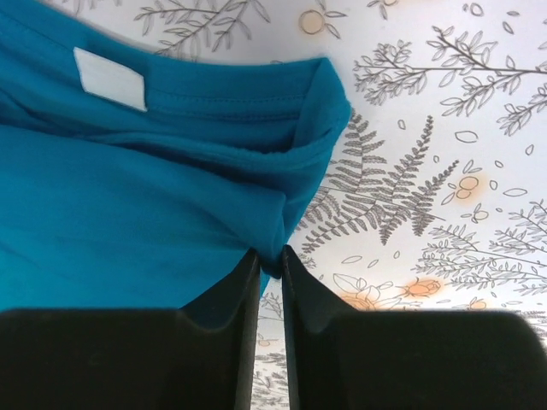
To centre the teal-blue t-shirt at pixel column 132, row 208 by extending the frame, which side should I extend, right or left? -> left
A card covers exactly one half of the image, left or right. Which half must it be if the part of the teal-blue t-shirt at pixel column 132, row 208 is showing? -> right
